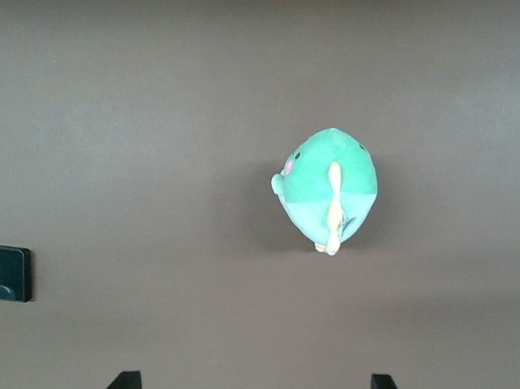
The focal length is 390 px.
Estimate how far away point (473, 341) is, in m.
0.60
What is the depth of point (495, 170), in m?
0.56
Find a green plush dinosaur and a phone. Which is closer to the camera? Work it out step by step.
Green plush dinosaur: pixel (327, 191), depth ~ 39.5 cm
Phone: pixel (4, 273), depth ~ 59.1 cm
Depths: 39.5 < 59.1
Closer to the camera: green plush dinosaur
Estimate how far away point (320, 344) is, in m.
0.61
